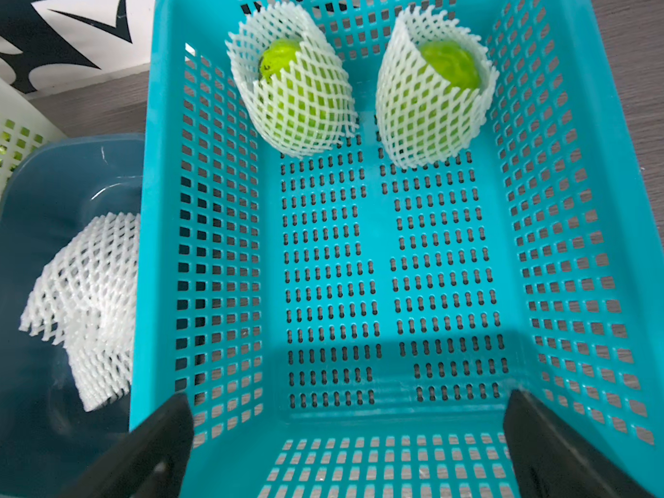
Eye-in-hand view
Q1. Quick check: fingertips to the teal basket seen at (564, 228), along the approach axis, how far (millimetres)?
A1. 102 millimetres.

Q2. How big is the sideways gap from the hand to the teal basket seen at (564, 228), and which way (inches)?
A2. Right: 4.6 inches.

